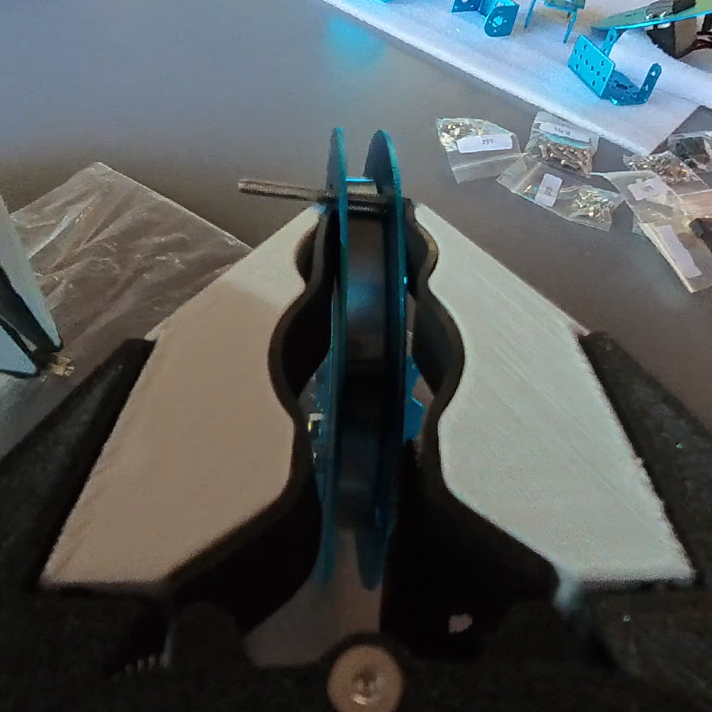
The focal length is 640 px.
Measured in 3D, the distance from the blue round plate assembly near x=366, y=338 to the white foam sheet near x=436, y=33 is 38 centimeters.
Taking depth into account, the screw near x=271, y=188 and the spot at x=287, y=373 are 6 centimeters apart.
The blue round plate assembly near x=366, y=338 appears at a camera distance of 13 centimeters.
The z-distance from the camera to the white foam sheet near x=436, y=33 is 43 centimeters.
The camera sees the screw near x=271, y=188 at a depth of 14 centimeters.
